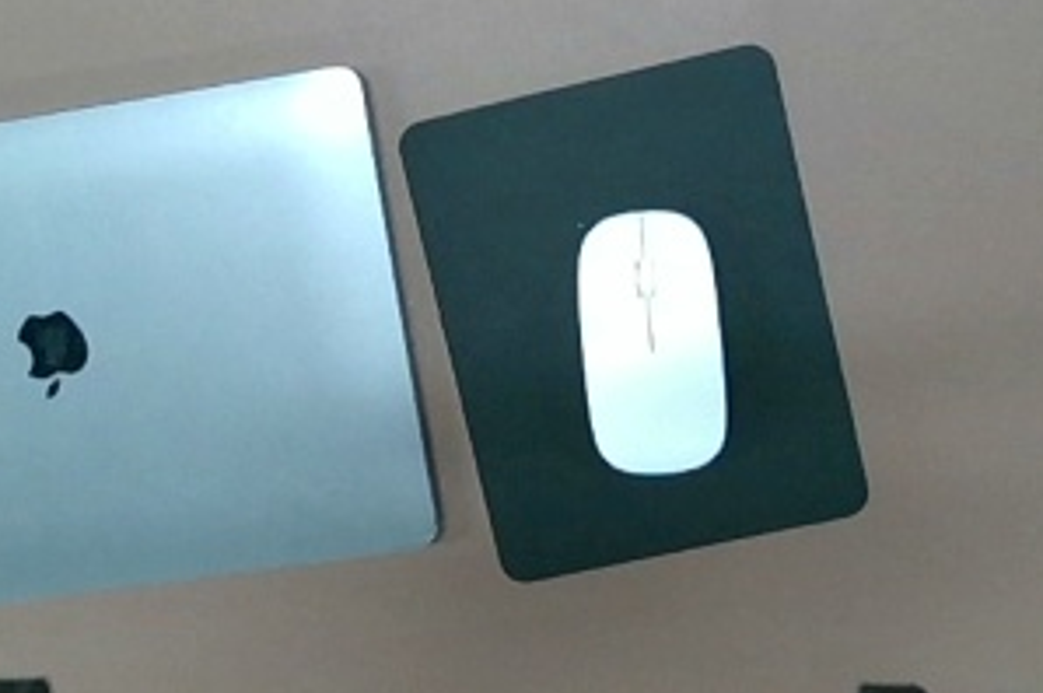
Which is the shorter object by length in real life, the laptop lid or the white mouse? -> The white mouse.
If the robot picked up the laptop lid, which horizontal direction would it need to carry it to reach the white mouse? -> Right.
